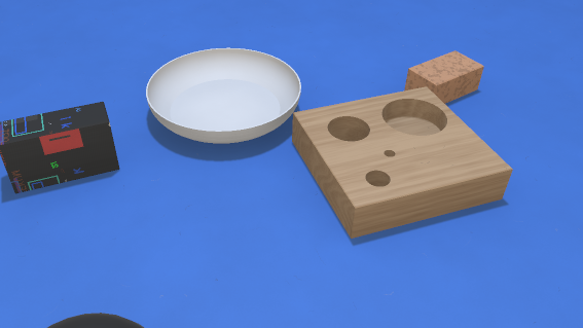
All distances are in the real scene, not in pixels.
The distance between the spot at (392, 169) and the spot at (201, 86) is 17.8 cm.
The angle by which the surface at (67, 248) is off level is 0 deg.
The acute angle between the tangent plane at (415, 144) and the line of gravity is 90 deg.
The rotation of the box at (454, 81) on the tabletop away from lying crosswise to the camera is 35 deg.
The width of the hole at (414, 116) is 4.2 cm.
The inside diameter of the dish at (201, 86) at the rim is 10.9 cm.
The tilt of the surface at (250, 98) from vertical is 90 deg.
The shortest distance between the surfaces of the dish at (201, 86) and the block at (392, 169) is 0.6 cm.
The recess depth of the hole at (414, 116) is 1.4 cm.
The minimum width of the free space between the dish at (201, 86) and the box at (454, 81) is 8.5 cm.
